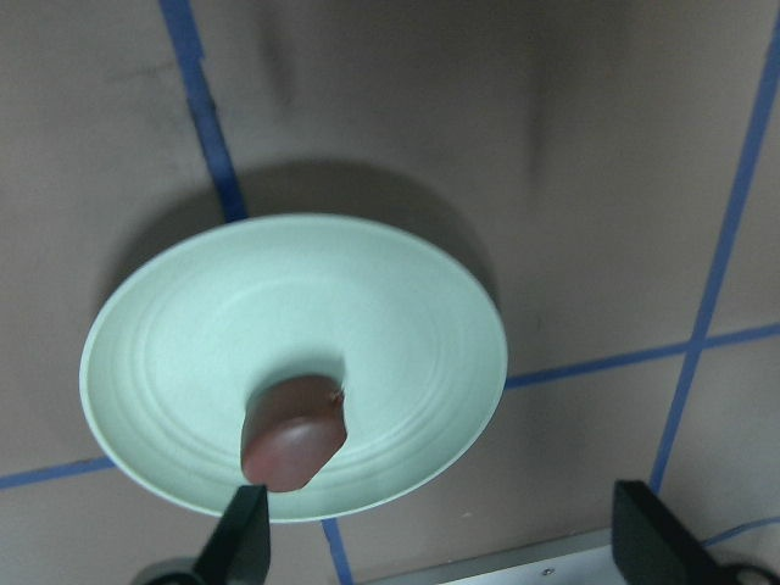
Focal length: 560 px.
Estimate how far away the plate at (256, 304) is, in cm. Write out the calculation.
Physical size ~ 19.1 cm
Opposite edges: (81, 368), (505, 368)
Size in pixels = 505 - 81 = 424 px
Distance from the camera = focal length * physical size / size in pixels = 560 * 19.1 / 424 = 25.2 cm
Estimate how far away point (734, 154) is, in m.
0.264
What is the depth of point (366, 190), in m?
0.242
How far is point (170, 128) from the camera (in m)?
0.213
